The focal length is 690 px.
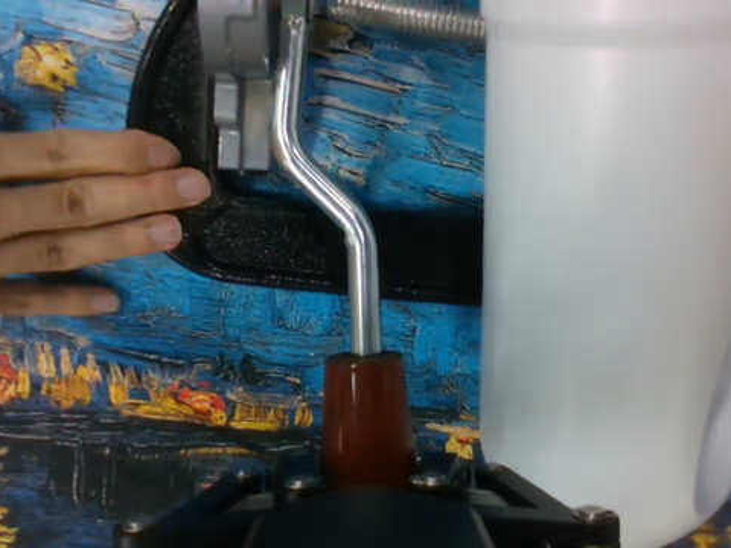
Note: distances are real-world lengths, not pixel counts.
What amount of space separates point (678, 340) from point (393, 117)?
0.153 meters

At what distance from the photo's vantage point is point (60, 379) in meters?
0.336

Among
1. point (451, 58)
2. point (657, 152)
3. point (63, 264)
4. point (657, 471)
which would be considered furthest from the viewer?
point (451, 58)

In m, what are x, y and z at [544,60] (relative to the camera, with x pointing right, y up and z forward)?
(0.055, 0.065, 0.209)

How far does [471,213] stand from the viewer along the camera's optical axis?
330 mm

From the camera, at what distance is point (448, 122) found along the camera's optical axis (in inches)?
12.53

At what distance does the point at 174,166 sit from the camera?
302 mm

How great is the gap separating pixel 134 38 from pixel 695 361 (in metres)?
0.258

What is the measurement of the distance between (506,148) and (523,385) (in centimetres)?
9.1

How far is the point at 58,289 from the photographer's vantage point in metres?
0.313

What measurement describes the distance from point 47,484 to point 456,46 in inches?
11.48

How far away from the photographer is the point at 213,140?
0.300 m

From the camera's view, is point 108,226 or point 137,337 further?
point 137,337

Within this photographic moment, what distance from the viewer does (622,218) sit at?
22.1cm

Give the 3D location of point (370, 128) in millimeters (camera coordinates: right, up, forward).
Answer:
(2, 66, 312)

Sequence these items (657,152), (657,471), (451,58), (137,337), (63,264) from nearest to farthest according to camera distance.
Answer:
(657,152) → (657,471) → (63,264) → (451,58) → (137,337)

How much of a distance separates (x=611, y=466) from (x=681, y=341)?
0.188 feet

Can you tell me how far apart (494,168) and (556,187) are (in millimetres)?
28

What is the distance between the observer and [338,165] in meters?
0.317

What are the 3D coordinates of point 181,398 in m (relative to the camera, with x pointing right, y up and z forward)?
(-0.090, -0.061, 0.341)

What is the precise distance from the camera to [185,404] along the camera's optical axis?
0.343m

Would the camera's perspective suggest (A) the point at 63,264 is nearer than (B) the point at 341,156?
Yes

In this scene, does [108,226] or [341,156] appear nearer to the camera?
[108,226]
